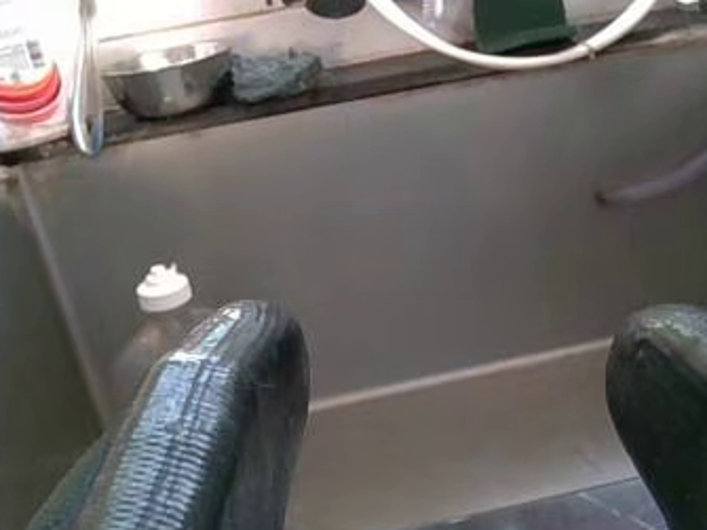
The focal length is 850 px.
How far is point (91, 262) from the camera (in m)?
0.546
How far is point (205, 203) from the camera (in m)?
0.544
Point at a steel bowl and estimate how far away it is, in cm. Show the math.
Position in the image: (165, 81)
Opposite edges: (110, 91), (229, 71)
Apparent span = sqrt((229 - 110)^2 + (91 - 71)^2) = 121 px
Actual span ≈ 7.3 cm
Distance from the camera = focal length * actual span / apparent span = 850 * 7.3 / 121 = 51.3 cm
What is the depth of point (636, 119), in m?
0.566
